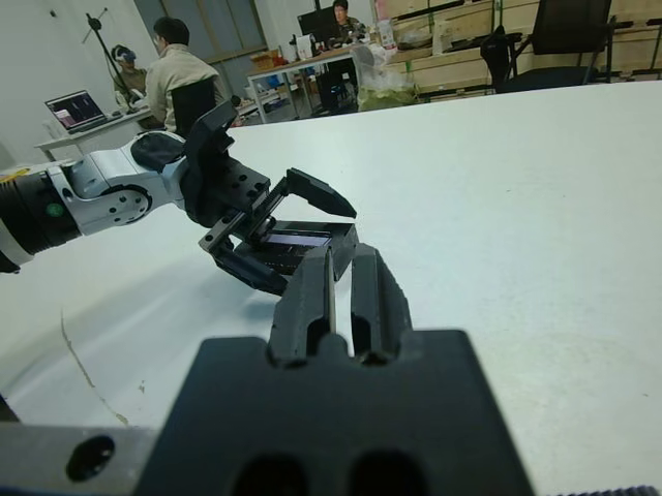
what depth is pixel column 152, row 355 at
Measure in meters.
around 0.24 meters
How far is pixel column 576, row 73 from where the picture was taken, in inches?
around 69 inches
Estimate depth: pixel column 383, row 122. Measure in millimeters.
around 644 millimeters
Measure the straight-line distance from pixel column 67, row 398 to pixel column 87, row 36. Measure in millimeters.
around 4489 millimeters
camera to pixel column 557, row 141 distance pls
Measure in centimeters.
around 39 centimeters
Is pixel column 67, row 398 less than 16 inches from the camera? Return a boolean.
true
